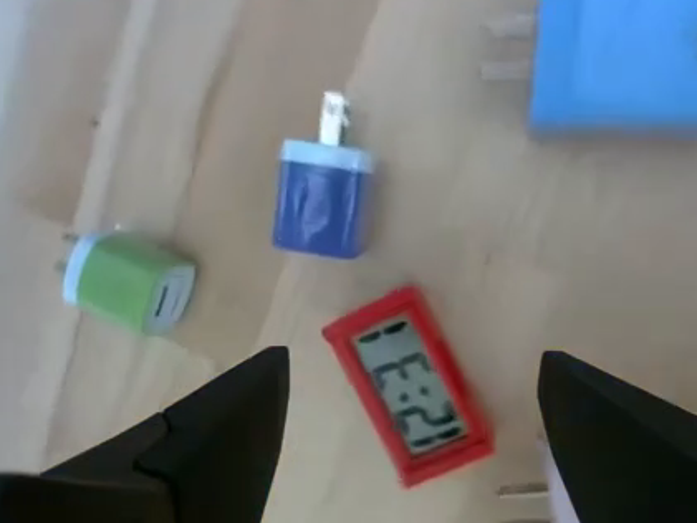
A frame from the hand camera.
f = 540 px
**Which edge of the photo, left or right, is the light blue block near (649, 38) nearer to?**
right

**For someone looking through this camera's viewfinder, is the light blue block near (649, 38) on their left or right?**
right

